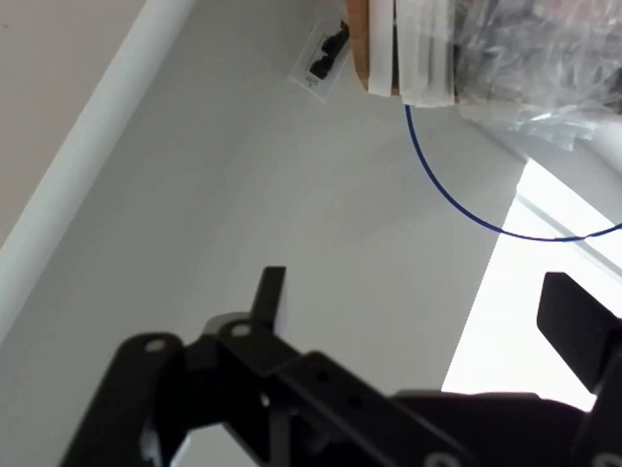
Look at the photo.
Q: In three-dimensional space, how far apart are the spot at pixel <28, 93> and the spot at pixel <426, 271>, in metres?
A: 0.716 metres
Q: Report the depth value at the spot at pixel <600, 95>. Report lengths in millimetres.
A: 211 millimetres
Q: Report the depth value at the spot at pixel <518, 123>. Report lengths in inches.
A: 9.7 inches
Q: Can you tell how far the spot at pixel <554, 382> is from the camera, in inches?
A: 42.1 inches
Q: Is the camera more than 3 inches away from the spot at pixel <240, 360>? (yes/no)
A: yes
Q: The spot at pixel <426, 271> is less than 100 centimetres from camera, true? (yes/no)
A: yes
